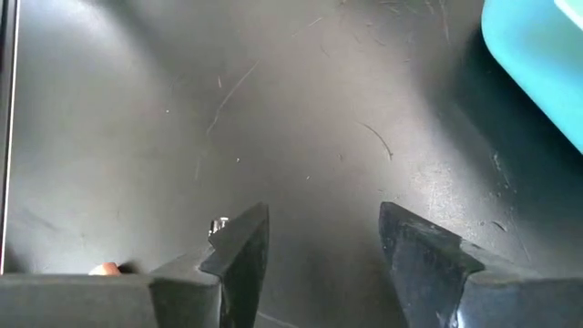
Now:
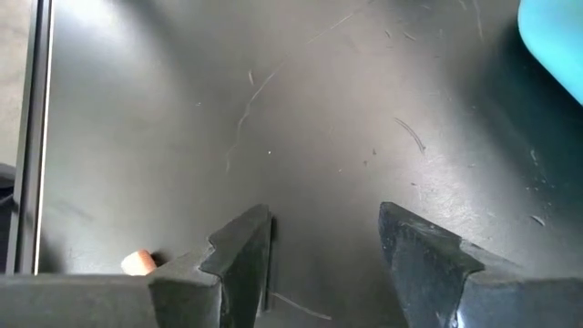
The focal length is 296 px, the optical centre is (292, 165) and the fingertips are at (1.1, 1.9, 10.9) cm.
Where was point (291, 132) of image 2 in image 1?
[262, 137]
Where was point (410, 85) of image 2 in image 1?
[378, 89]
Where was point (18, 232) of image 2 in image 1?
out of view
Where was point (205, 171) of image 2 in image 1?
[176, 179]
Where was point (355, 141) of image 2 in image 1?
[324, 147]
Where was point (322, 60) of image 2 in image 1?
[293, 63]
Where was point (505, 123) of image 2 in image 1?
[470, 129]
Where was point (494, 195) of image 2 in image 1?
[459, 201]
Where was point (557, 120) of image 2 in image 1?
[519, 126]
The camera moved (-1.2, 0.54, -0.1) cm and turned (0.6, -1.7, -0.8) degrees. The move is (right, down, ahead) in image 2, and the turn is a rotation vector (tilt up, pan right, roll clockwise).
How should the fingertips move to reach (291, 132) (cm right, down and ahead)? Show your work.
Match in image 1: (262, 137)
Lens distortion: small
With the camera's turn undone = (262, 137) rotated by (-0.6, 1.7, 0.8) degrees = (271, 140)
Shift in x = 271 - 291 = -20 px
Pixels from centre = 271 - 292 = -21 px
Depth = (focal length * move right - pixels from centre * move ahead) / shift = (296 * (-1.2) - (-21) * (-0.1)) / (-20) = (-355.2 - 2.1) / (-20) = -357.3 / (-20) = 17.9 cm
Right of the camera = (x - centre x) * depth / focal length = (291 - 292) * 17.9 / 296 = -0.1 cm
Down from the camera = (y - centre y) * depth / focal length = (132 - 165) * 17.9 / 296 = -2.0 cm
Offset = (right, down, depth) - fingertips = (-0.1, -2.0, 17.9) - (1.1, 1.9, 10.9) = (-1.2, -3.9, 7.0) cm
Would closing now pinch that exact spot? no
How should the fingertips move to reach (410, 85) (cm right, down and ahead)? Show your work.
Match in image 1: (378, 89)
Lens distortion: small
With the camera's turn undone = (378, 89) rotated by (-0.6, 1.7, 0.8) degrees = (388, 93)
Shift in x = 388 - 410 = -22 px
Pixels from centre = 388 - 292 = 96 px
Depth = (focal length * move right - pixels from centre * move ahead) / shift = (296 * (-1.2) - 96 * (-0.1)) / (-22) = (-355.2 - (-9.6)) / (-22) = -345.6 / (-22) = 15.7 cm
Right of the camera = (x - centre x) * depth / focal length = (410 - 292) * 15.7 / 296 = 6.3 cm
Down from the camera = (y - centre y) * depth / focal length = (85 - 165) * 15.7 / 296 = -4.2 cm
Offset = (right, down, depth) - fingertips = (6.3, -4.2, 15.7) - (1.1, 1.9, 10.9) = (5.2, -6.1, 4.8) cm
Would closing now pinch that exact spot? no
